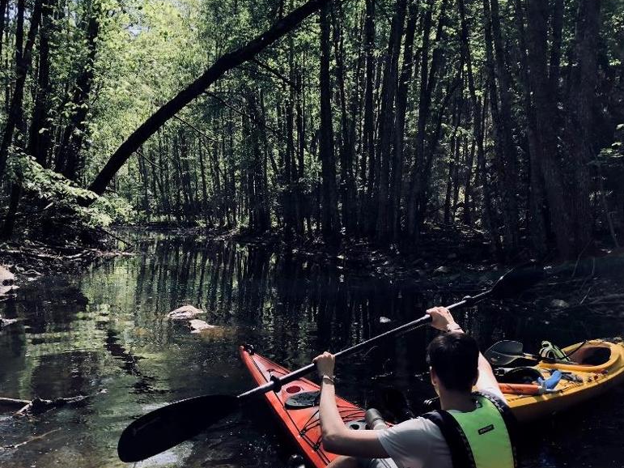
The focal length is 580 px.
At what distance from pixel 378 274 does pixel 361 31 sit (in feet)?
38.0

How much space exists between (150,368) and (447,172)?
847 inches

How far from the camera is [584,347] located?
7.67 m

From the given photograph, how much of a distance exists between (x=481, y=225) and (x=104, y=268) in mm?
15619

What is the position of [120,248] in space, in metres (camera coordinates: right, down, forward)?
(-9.10, 0.68, 27.62)

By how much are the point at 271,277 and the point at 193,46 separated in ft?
57.4

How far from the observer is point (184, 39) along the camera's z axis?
2956 cm

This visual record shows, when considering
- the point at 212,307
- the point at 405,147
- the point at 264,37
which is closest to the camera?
the point at 264,37

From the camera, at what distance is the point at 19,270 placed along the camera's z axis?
1503 cm

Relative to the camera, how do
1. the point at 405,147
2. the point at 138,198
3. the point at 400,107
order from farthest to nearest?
the point at 138,198 > the point at 405,147 > the point at 400,107

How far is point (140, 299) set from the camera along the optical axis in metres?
14.0

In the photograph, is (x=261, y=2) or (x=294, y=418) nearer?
(x=294, y=418)

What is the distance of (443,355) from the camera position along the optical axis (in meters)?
2.83

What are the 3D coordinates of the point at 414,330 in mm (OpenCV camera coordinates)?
(1966, 1850, 10964)

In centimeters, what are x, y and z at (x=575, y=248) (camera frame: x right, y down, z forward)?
(610, 35, 1323)

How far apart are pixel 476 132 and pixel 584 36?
8792 millimetres

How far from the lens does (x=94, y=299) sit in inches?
533

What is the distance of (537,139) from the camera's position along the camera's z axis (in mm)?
14132

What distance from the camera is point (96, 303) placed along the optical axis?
13.1 metres

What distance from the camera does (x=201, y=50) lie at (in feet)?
103

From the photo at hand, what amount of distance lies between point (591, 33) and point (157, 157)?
44801 mm

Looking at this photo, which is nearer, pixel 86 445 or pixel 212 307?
pixel 86 445

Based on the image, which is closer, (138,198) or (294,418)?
(294,418)
